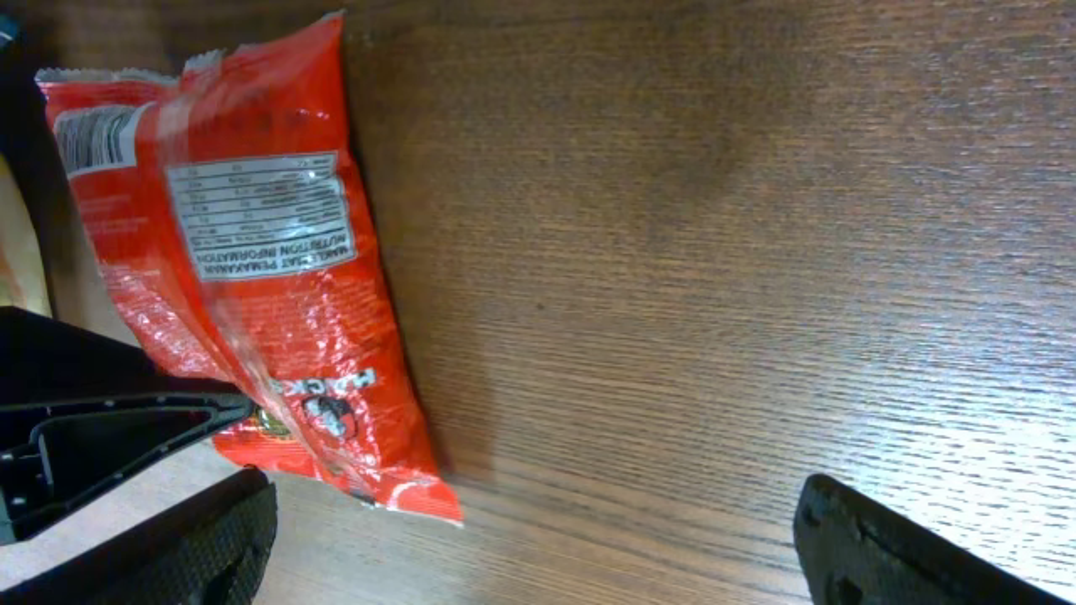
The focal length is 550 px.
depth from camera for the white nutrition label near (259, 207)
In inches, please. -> 5.9
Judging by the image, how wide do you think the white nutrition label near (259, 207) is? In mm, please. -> 46
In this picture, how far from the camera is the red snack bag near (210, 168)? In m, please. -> 0.147
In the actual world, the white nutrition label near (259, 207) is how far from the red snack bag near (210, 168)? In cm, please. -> 1.6
